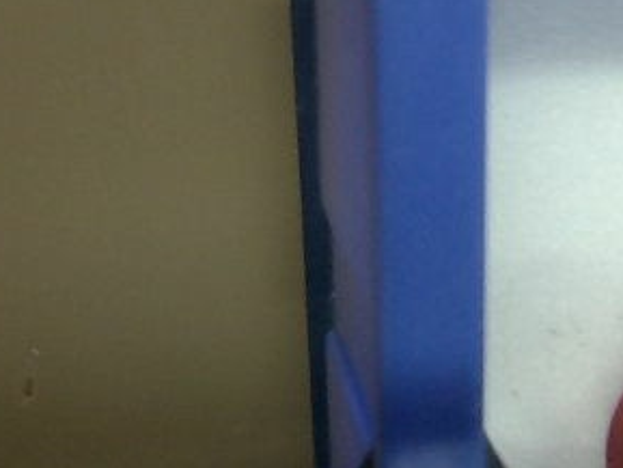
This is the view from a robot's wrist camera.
Could you estimate how far point (313, 251) is from the camera? Round it. Answer in a sentence.
Point (313, 251) sits about 13 in away.

Can you tell how far point (102, 48) is from the camera? Round it. Answer in a sentence.
That's 12 in.

Tell me the distance from the camera to point (63, 309). Round it. Tell me briefly.
Around 13 in.

How much distance separates the camera from point (31, 162)? Round it. Tell me briefly.
About 12 in from the camera.

how far is point (199, 339) from point (31, 162) in real life
Round it. Answer in a sentence.
It's about 3 in.

What distance separates point (113, 115) from the camera? Round it. Tell me briefly.
Roughly 12 in from the viewpoint.

Point (190, 307) is less than 10 in from camera, true?
nope

